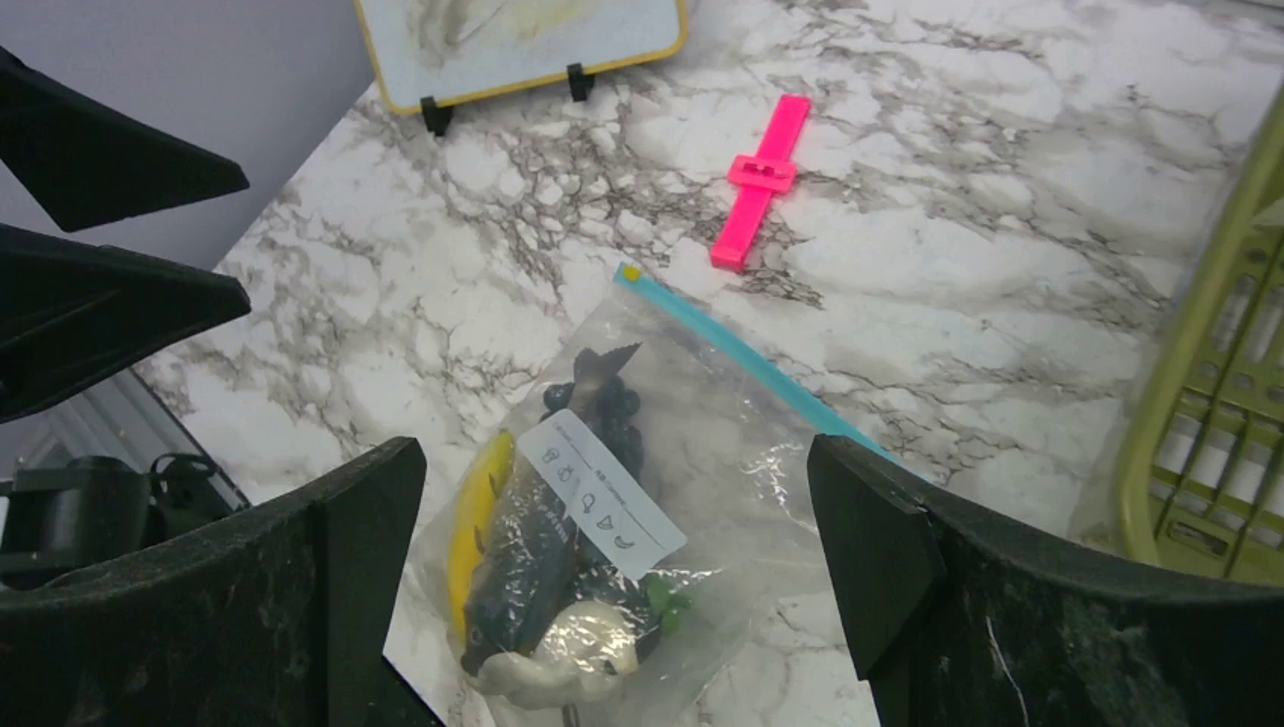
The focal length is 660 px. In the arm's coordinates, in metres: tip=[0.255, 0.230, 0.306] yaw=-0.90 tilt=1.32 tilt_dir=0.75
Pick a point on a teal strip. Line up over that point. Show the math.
Teal strip: at (671, 306)
Going straight down, the gripper lands at: (771, 586)
Offset right in the picture: about -0.056 m
Offset up in the picture: about 0.200 m
Picture right, in the arm's axes = (cos(yaw), sin(yaw)) = (cos(-0.90), sin(-0.90)) = (0.622, -0.783)
Picture up, in the arm's axes = (-sin(yaw), cos(yaw)) = (0.783, 0.622)
Move = offset right * picture right + offset up * picture up = -0.056 * (0.622, -0.783) + 0.200 * (0.783, 0.622) = (0.122, 0.168) m
Target = tip + move = (0.255, 0.230) + (0.122, 0.168) = (0.377, 0.398) m
Length of the move = sqrt(0.122^2 + 0.168^2) = 0.208 m
Lined up before the move (within 0.02 m)? 0.208 >= 0.02, so no
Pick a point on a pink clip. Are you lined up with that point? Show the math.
Pink clip: at (763, 173)
Going straight down, the gripper lands at: (771, 586)
Offset right in the picture: about 0.023 m
Offset up in the picture: about 0.294 m
Picture right, in the arm's axes = (cos(yaw), sin(yaw)) = (cos(-0.90), sin(-0.90)) = (0.622, -0.783)
Picture up, in the arm's axes = (-sin(yaw), cos(yaw)) = (0.783, 0.622)
Move = offset right * picture right + offset up * picture up = 0.023 * (0.622, -0.783) + 0.294 * (0.783, 0.622) = (0.245, 0.165) m
Target = tip + move = (0.255, 0.230) + (0.245, 0.165) = (0.500, 0.395) m
Length of the move = sqrt(0.245^2 + 0.165^2) = 0.295 m
Lined up (within 0.02 m)? 0.295 >= 0.02, so no
